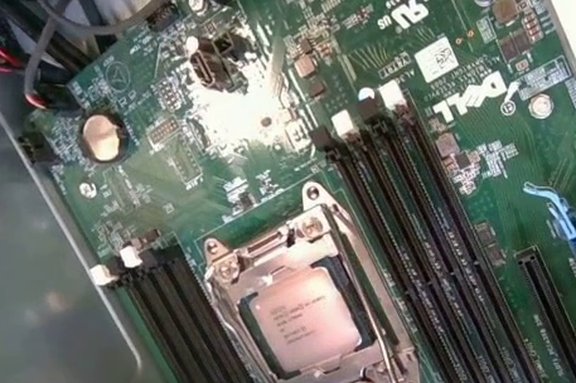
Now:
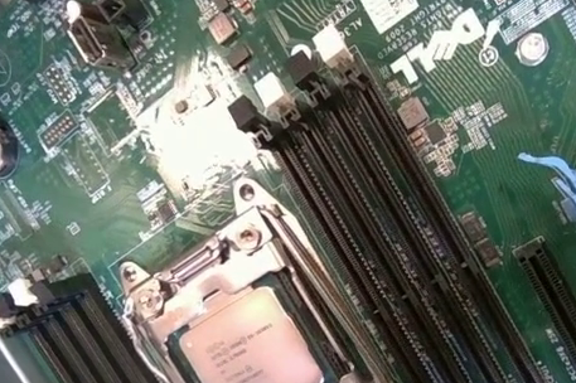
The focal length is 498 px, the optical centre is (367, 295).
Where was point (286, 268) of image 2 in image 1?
[339, 255]
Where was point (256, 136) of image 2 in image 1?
[328, 155]
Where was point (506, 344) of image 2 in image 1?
[502, 324]
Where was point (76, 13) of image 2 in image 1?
[195, 47]
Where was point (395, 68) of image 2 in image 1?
[436, 109]
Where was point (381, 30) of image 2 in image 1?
[428, 80]
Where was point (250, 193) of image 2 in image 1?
[315, 193]
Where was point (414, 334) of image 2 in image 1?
[433, 311]
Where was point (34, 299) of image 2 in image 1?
[139, 262]
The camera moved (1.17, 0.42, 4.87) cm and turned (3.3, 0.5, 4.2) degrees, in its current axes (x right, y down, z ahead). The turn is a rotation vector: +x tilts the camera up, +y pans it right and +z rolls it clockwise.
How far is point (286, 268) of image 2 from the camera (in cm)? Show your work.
Match in image 1: (339, 255)
Lens distortion: small
With the camera's turn undone = (339, 255) rotated by (-3.3, -0.5, -4.2) degrees = (333, 286)
Disparity in x = 333 - 286 = 47 px
Pixels from centre = 333 - 367 = -34 px
Depth = (focal length · move right - pixels from centre · move ahead) / disparity = (498 · 1.17 - (-34) · 4.87) / 47 = (582.66 - (-165.58)) / 47 = 748.24 / 47 = 15.9 cm
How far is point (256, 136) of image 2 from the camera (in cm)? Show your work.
Match in image 1: (328, 155)
Lens distortion: small
With the camera's turn undone = (328, 155) rotated by (-3.3, -0.5, -4.2) degrees = (315, 189)
Disparity in x = 315 - 256 = 59 px
Pixels from centre = 315 - 367 = -52 px
Depth = (focal length · move right - pixels from centre · move ahead) / disparity = (498 · 1.17 - (-52) · 4.87) / 59 = (582.66 - (-253.24)) / 59 = 835.9 / 59 = 14.2 cm
